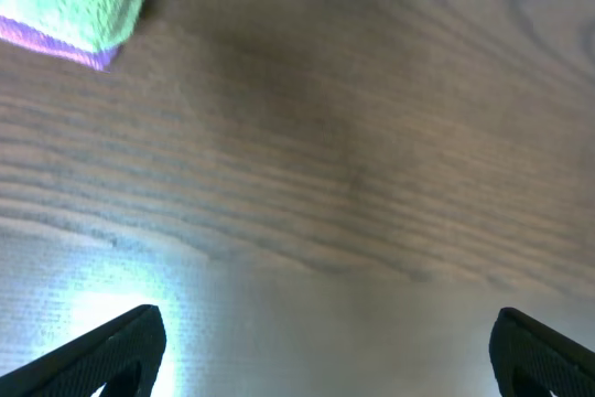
**Please tell me if, in the camera image, the end effector must shift up or down to be aimed at the purple cloth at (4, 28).**
up

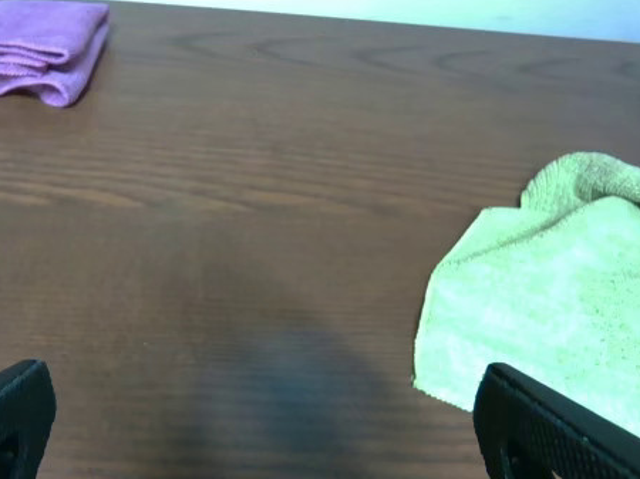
**Please tell me if, in the camera image, the end effector must shift up or down to be aimed at the cloth at (27, 43).**
up

